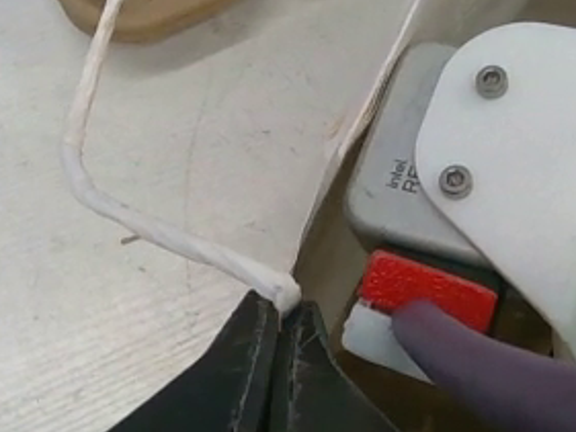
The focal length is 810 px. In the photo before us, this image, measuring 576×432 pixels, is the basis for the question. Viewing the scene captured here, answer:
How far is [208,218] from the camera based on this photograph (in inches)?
16.64

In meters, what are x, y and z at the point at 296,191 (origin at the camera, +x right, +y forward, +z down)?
(0.005, 0.429, -0.013)

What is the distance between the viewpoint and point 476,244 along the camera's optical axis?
4.98 inches

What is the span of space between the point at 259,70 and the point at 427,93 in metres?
0.310

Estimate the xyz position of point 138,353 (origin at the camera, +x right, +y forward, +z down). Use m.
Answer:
(-0.074, 0.405, 0.069)

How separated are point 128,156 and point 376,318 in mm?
316

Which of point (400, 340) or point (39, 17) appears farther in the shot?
point (39, 17)

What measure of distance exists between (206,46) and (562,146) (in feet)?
1.119

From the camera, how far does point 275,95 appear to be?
0.441 meters

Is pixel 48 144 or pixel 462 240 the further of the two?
pixel 48 144

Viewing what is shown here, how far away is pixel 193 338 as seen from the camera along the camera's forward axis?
0.407m

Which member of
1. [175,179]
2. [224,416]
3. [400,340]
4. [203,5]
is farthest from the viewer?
[175,179]

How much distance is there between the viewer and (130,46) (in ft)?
1.454

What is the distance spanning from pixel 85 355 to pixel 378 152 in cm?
29.9

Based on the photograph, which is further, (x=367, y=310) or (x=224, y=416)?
(x=367, y=310)

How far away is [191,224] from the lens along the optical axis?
0.422m

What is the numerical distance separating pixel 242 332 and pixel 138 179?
318 millimetres

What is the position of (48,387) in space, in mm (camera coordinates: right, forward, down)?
(-118, 398, 85)

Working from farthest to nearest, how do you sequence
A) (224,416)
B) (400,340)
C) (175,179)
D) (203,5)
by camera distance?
(175,179)
(203,5)
(400,340)
(224,416)

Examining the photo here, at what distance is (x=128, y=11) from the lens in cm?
42.8

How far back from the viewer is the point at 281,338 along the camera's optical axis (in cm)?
11.9

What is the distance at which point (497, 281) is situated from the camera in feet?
0.417
